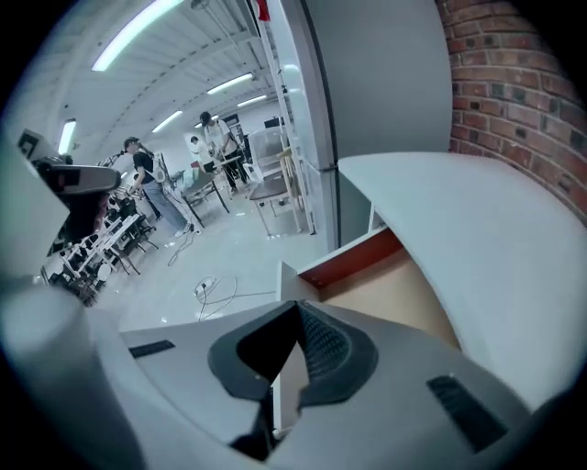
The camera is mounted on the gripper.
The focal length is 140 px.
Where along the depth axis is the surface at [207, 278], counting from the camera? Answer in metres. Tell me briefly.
Roughly 1.118 m.
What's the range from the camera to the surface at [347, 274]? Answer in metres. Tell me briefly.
It's about 0.339 m away.
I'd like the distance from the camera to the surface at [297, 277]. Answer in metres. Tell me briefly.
It's about 0.326 m away.
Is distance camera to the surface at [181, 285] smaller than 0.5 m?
No.
